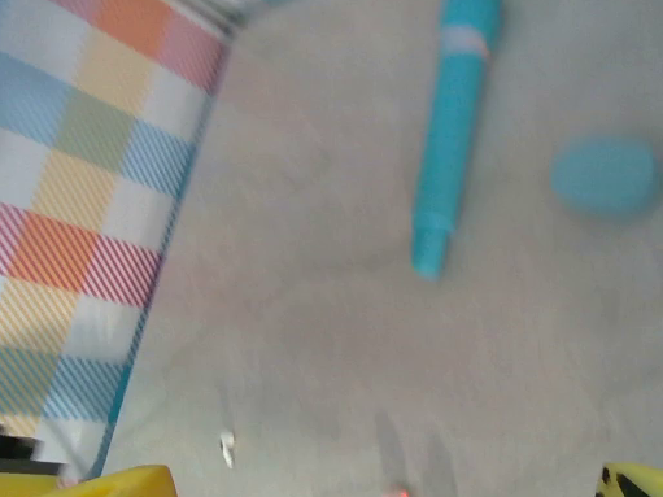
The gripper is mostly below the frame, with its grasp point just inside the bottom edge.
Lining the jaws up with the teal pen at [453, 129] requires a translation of 51 millimeters right and 21 millimeters up.
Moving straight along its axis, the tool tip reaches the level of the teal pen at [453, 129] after 310 millimeters.
